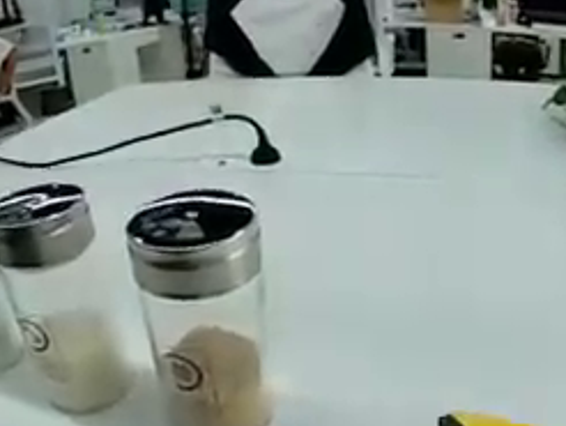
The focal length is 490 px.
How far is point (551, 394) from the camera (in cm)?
20.6
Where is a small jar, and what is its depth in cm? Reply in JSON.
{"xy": [194, 238], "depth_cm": 17.8}
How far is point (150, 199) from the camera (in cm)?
52.7
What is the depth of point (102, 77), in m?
3.412
